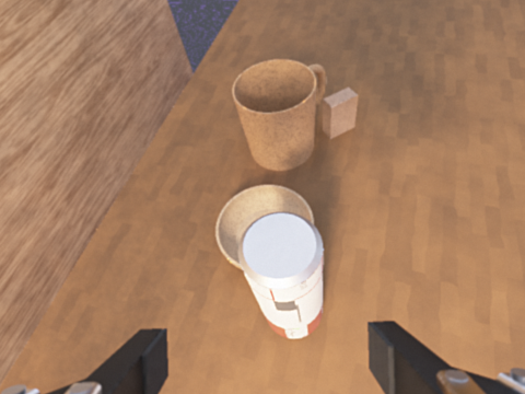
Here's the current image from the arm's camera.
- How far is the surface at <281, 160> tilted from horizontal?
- about 87°
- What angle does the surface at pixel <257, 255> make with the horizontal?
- about 0°
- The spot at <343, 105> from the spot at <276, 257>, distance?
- about 10 inches
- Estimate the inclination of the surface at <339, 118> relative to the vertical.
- about 0°
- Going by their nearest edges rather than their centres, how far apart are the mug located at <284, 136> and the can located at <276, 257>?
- about 5 inches
